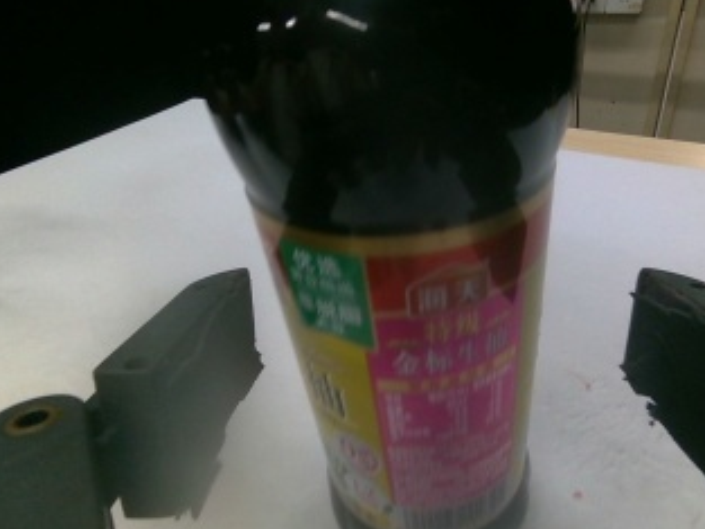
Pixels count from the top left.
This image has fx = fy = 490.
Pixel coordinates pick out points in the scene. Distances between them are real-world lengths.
- How far are the point at column 683, row 332 and the point at column 483, row 433 from each other? Tell me briefly.
- Around 4.7 cm, point to point.
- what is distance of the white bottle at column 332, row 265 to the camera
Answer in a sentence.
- The camera can't see the white bottle from here.
- Estimate the camera's range to the bottle at column 415, row 219. Answer in a sentence.
- I'd say 7.4 cm.
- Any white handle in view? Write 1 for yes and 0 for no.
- 0
